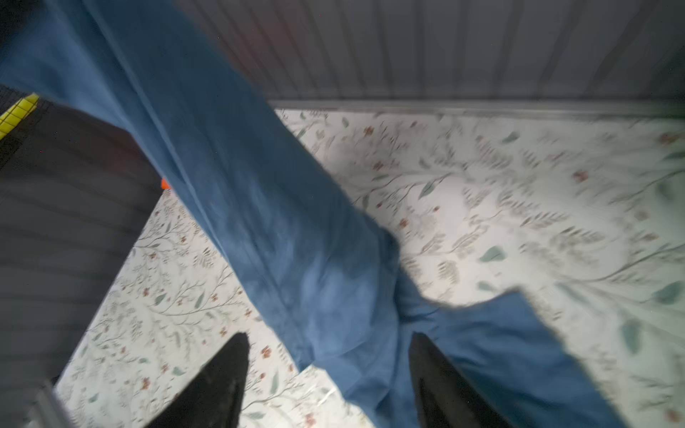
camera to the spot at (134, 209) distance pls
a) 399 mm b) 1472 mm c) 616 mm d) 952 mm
c
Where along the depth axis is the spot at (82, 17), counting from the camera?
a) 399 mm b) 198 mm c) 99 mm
c
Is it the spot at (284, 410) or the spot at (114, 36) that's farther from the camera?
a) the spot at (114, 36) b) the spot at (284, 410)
b
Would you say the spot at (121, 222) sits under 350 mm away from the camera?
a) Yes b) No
b
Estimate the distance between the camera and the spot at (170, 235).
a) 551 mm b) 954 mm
a
